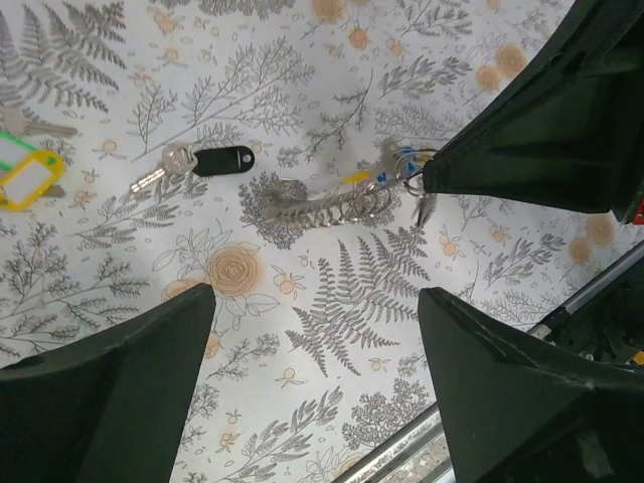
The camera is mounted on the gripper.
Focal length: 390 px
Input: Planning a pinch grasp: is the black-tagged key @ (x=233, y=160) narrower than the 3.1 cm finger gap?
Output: Yep
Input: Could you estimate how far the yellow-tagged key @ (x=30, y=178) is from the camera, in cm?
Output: 26
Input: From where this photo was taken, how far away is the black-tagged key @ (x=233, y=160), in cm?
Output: 30
